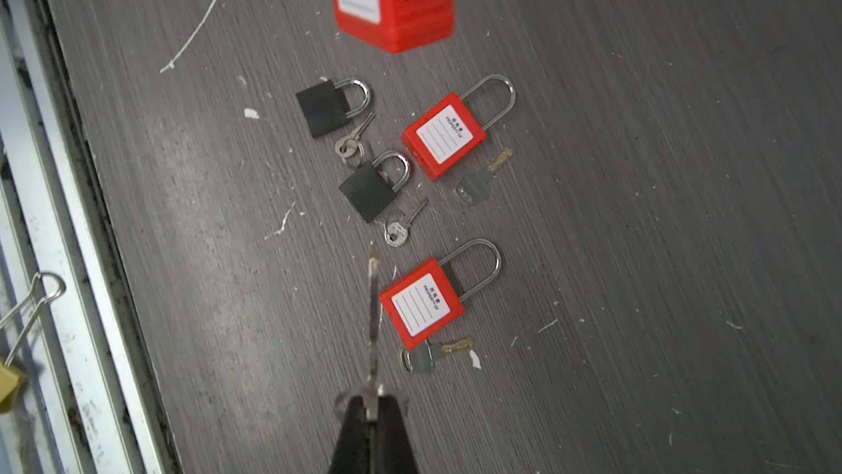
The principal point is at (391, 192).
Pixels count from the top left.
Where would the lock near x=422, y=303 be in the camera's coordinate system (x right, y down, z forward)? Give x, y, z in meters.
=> (0.033, 0.062, 0.242)
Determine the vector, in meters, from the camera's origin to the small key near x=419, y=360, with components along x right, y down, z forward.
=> (0.033, 0.103, 0.256)
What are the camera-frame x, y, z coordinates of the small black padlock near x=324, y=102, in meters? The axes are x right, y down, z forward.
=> (-0.034, -0.067, 0.263)
